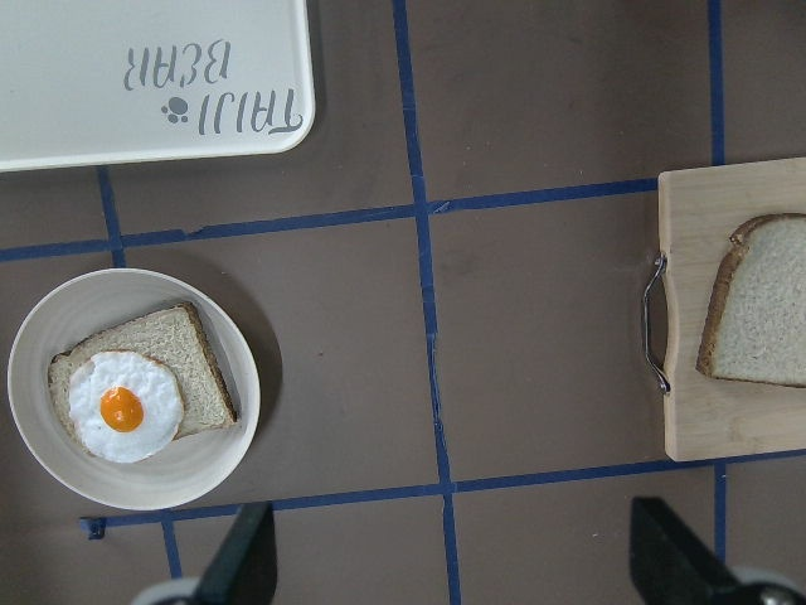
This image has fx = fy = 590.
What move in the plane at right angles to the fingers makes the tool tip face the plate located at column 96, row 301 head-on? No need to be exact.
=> 26 cm left, 2 cm up
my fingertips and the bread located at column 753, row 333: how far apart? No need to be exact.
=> around 40 cm
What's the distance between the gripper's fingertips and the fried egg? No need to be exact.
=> around 38 cm
